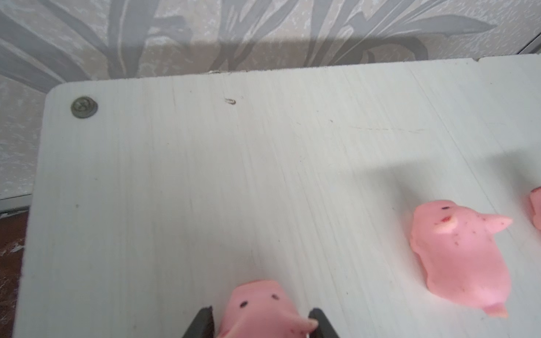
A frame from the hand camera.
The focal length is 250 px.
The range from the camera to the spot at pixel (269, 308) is 79 mm.
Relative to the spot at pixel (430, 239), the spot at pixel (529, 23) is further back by 377 mm.
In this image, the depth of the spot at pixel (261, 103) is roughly 154 mm.
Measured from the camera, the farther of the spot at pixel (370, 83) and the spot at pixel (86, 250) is the spot at pixel (370, 83).
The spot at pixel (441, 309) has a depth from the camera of 116 mm.
